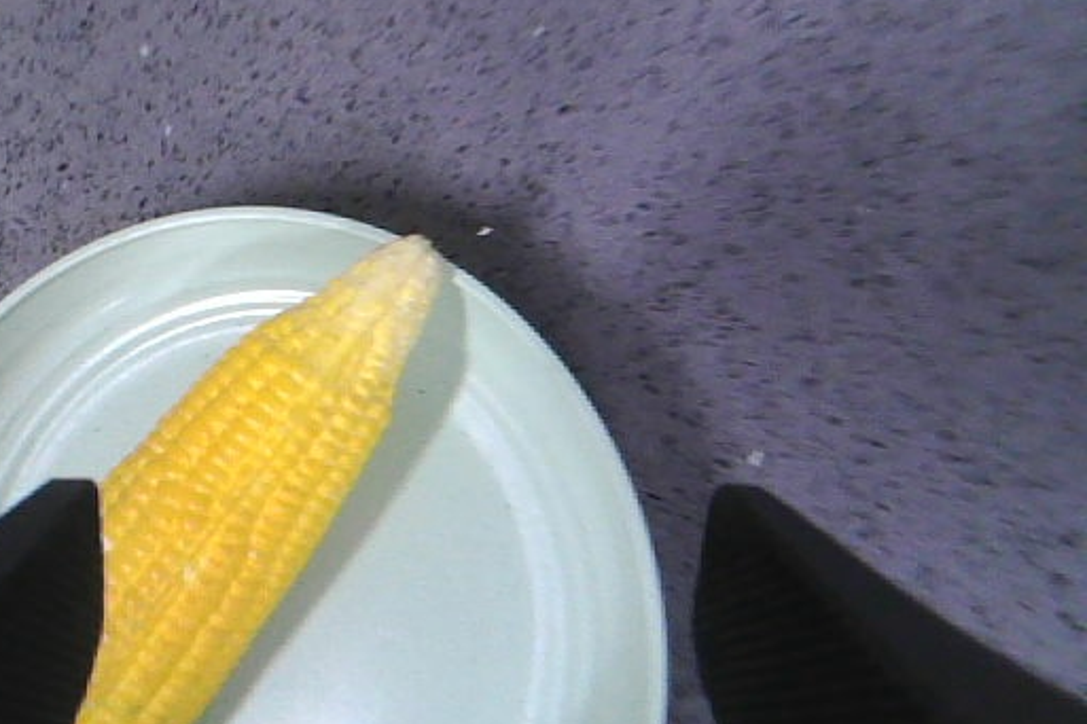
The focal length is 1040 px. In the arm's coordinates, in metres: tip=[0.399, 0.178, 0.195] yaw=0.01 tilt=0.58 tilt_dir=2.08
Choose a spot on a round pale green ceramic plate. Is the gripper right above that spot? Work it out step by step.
Round pale green ceramic plate: at (458, 674)
Where the gripper would land: (555, 500)
Offset right in the image ≈ -0.023 m
Offset up in the image ≈ -0.041 m
Image right, in the arm's axes = (cos(yaw), sin(yaw)) = (cos(0.01), sin(0.01)) = (1.000, 0.010)
Image up, in the arm's axes = (-sin(yaw), cos(yaw)) = (-0.010, 1.000)
Move = offset right · image right + offset up · image up = -0.023 · (1.000, 0.010) + (-0.041) · (-0.010, 1.000) = (-0.023, -0.041) m
Target = tip + move = (0.399, 0.178) + (-0.023, -0.041) = (0.376, 0.137) m
Length of the move = √((-0.023)² + (-0.041)²) = 0.047 m
Lined up (within 0.02 m)? 0.047 ≥ 0.02, so no
